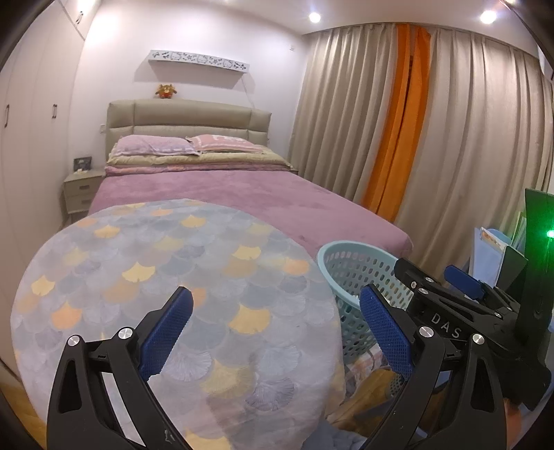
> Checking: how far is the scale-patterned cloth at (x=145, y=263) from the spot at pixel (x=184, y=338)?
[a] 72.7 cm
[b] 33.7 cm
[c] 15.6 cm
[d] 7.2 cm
[c]
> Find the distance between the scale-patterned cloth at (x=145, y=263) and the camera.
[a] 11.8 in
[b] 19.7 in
[a]
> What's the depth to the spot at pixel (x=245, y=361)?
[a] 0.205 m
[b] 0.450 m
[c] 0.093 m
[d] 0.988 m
[a]
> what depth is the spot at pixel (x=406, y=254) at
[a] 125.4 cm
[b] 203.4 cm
[a]
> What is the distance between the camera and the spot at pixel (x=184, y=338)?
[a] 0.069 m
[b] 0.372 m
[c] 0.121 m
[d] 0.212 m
[d]
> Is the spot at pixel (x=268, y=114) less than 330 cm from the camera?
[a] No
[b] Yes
[b]
